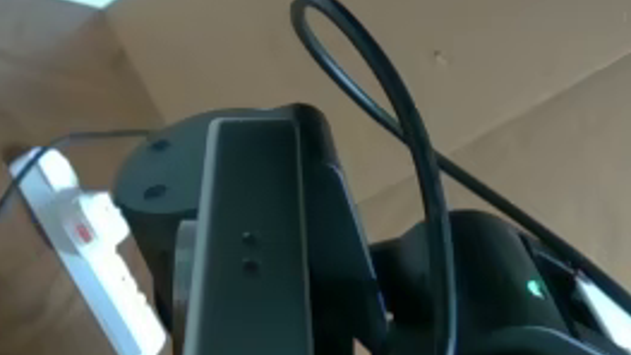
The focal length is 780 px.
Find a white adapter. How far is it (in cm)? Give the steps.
Position in the image: (77, 217)
Edges: (37, 149), (160, 351)
Apparent span = √((160 - 37)² + (351 - 149)²) = 237 px
Real span ≈ 20.8 cm
Distance from the camera = focal length × real span / apparent span = 780 × 20.8 / 237 = 68.5 cm
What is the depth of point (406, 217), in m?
1.013
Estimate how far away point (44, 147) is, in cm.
68.2
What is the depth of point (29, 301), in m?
0.608
